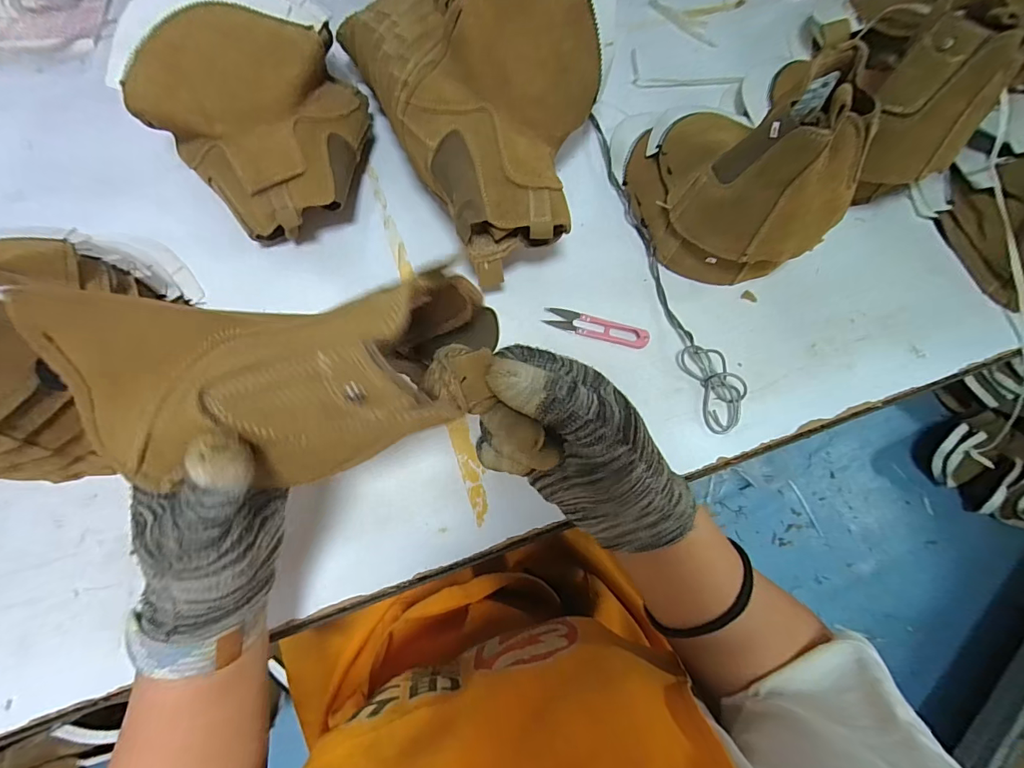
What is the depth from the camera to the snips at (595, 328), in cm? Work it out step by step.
Opposite edges: (545, 311), (650, 339)
Actual size parallel to the image plane ≈ 10.4 cm
Size in the image = √((650 - 545)² + (339 - 311)²) = 109 px
Focal length ≈ 450 px
Depth = focal length × actual size / size in the image = 450 × 10.4 / 109 = 42.9 cm
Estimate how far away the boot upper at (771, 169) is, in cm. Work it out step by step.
Opposite edges: (630, 204), (878, 116)
Actual size parallel to the image plane ≈ 24.7 cm
Size in the image = √((878 - 630)² + (204 - 116)²) = 263 px
Depth = focal length × actual size / size in the image = 450 × 24.7 / 263 = 42.3 cm
